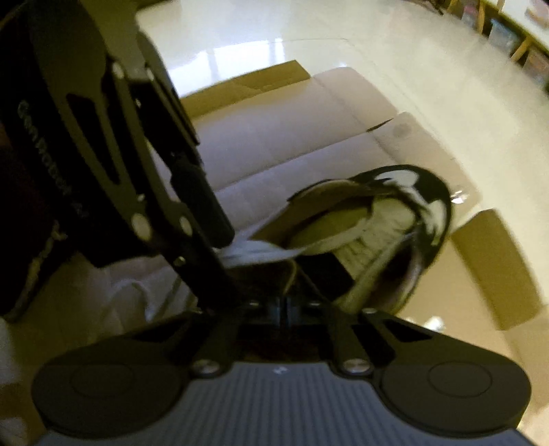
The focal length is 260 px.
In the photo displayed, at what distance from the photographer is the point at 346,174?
0.265 metres

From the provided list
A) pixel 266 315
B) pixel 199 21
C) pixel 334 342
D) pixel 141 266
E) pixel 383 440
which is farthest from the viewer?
pixel 199 21

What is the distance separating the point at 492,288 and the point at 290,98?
0.336 metres

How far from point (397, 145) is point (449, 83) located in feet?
1.042

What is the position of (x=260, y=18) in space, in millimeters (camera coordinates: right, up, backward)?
(-58, 536, -478)

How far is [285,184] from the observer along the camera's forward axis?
25.9 cm

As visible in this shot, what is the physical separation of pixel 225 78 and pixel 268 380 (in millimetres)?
422

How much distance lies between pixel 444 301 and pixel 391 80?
0.372m

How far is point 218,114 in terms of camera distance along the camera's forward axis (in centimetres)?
29.4

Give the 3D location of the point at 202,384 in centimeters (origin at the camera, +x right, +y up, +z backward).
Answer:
(-1.7, -3.3, -4.6)

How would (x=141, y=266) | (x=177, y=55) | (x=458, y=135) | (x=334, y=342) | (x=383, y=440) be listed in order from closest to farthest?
(x=383, y=440) < (x=334, y=342) < (x=141, y=266) < (x=458, y=135) < (x=177, y=55)

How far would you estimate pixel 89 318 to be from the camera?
0.195 m

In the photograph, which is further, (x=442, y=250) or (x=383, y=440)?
(x=442, y=250)

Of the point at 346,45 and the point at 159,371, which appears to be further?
the point at 346,45

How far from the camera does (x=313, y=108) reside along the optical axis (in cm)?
30.8

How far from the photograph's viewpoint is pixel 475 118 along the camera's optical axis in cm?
34.3

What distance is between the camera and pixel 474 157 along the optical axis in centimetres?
29.9

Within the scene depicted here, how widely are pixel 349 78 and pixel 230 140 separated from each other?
22.3 cm

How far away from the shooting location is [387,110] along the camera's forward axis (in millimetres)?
308

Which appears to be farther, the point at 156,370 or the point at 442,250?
the point at 442,250

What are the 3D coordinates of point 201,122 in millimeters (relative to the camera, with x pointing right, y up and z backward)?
(-102, 135, -288)

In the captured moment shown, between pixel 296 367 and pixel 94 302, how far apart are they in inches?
9.77

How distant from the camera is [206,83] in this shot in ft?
1.140
